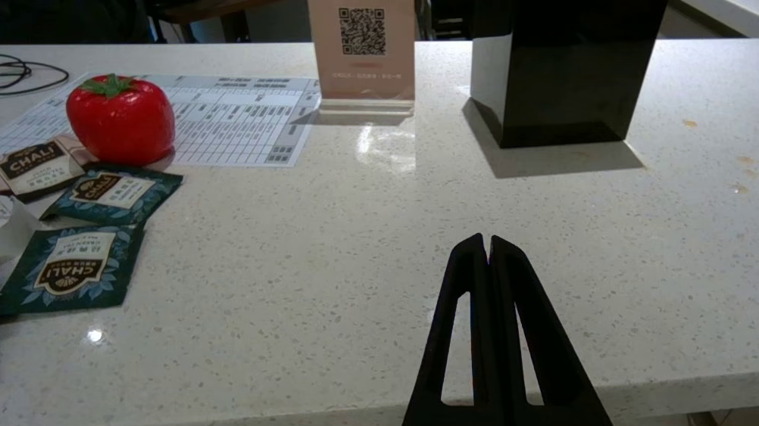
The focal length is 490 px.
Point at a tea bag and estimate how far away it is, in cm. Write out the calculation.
Location: (75, 267)
Edges: (11, 274), (134, 263)
Apparent size = sqrt((134 - 11)^2 + (274 - 263)^2) = 123 px
Real size ≈ 8.3 cm
Depth = focal length * real size / apparent size = 490 * 8.3 / 123 = 33.1 cm
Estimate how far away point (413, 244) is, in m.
0.369
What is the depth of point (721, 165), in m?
0.473
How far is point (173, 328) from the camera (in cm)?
30.4
